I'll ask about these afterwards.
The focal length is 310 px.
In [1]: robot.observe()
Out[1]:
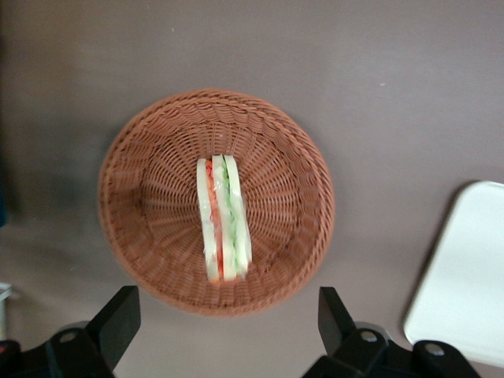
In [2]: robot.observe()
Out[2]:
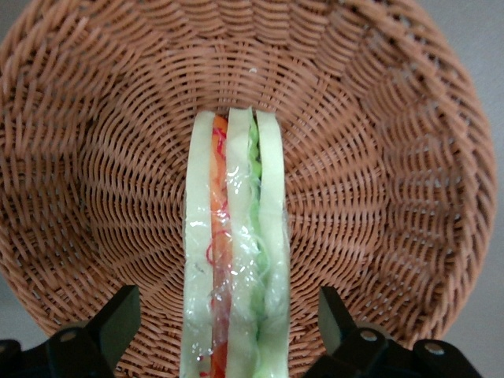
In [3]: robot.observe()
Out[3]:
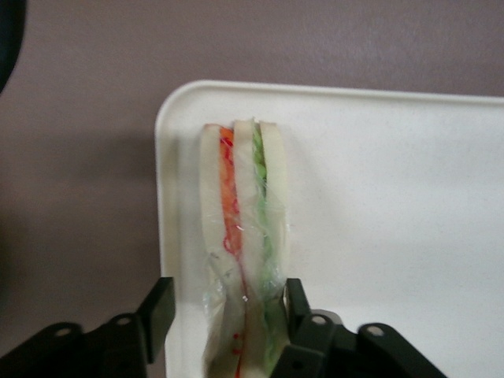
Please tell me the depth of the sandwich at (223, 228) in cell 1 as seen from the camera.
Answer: 337 millimetres
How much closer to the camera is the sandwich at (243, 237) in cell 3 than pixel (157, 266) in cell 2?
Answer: 88 millimetres
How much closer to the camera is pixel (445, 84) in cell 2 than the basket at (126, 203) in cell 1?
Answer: 270 millimetres
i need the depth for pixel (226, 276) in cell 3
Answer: 148 millimetres
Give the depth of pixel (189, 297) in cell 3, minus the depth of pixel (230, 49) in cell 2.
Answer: 56 millimetres
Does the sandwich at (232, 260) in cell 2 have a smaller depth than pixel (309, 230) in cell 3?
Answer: yes
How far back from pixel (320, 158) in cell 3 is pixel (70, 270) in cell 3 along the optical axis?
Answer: 34 millimetres
